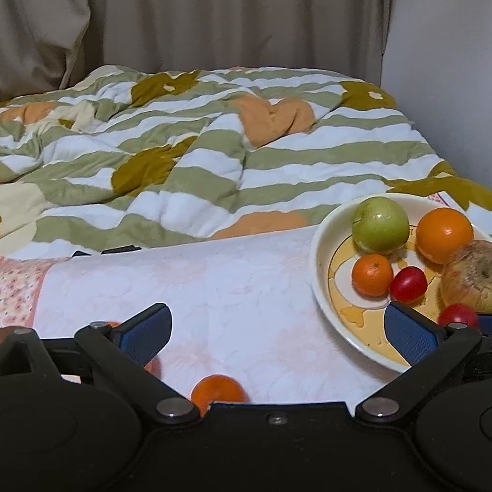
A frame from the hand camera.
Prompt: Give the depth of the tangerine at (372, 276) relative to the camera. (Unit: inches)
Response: About 10.9 in

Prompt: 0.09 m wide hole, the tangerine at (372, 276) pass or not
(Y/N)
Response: Y

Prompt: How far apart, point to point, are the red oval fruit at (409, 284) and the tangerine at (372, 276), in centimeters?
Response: About 3.3 cm

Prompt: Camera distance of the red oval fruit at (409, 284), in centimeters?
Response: About 27.4 cm

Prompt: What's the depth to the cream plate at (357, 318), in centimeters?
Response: About 27.6 cm

